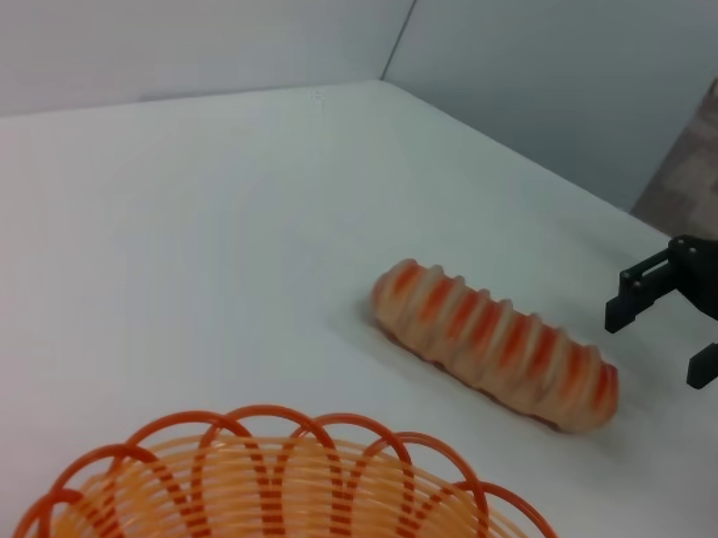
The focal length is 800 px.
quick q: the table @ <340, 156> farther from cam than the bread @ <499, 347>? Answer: yes
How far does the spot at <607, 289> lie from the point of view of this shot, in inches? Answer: ~24.4 inches
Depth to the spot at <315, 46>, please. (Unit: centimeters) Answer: ~73.9 centimeters
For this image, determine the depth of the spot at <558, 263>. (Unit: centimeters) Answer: ~63.0 centimeters
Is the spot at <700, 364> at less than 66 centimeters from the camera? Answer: yes
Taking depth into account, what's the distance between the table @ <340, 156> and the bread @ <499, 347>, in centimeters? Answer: ~27.8 centimeters
